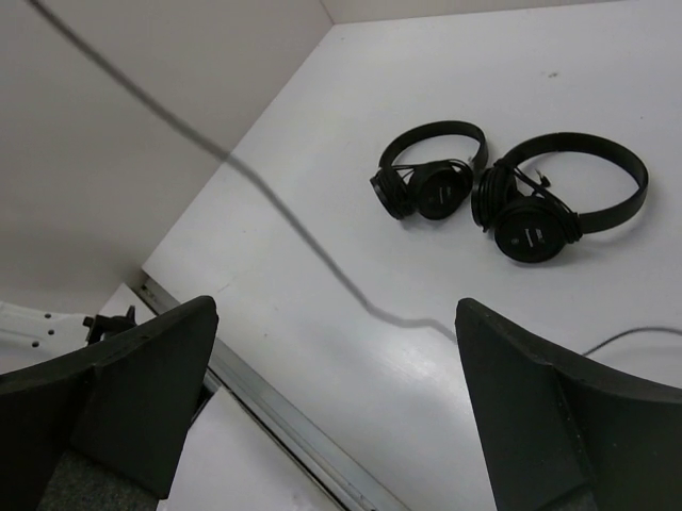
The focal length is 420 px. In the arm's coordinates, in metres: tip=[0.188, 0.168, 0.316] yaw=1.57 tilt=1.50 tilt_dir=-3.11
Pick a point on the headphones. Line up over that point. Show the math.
Headphones: at (439, 185)
Where the gripper would land: (512, 451)
Error right in the picture: about -0.014 m
Error up in the picture: about 0.282 m
Picture right, in the arm's axes = (cos(yaw), sin(yaw)) = (cos(1.57), sin(1.57)) = (0.001, 1.000)
Picture up, in the arm's axes = (-sin(yaw), cos(yaw)) = (-1.000, 0.001)
Move = error right * picture right + error up * picture up = -0.014 * (0.001, 1.000) + 0.282 * (-1.000, 0.001) = (-0.282, -0.014) m
Target = tip + move = (0.188, 0.168) + (-0.282, -0.014) = (-0.094, 0.154) m
Length of the move = sqrt((-0.282)^2 + (-0.014)^2) = 0.282 m
Lined up before moving (within 0.02 m)? 0.282 >= 0.02, so no
